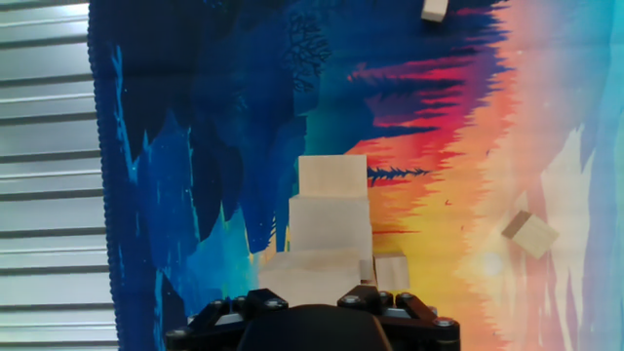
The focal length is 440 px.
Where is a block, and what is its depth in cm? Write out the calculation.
Pixel: (527, 230)
Opposite edges: (521, 246), (541, 219)
Size in the image = sqrt((541 - 521)^2 + (246 - 219)^2) = 34 px
Actual size: about 2.9 cm
Depth = focal length * actual size / size in the image = 440 * 2.9 / 34 = 37.5 cm
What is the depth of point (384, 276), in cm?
40.9
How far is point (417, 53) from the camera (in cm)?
42.8
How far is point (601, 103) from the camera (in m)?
0.415
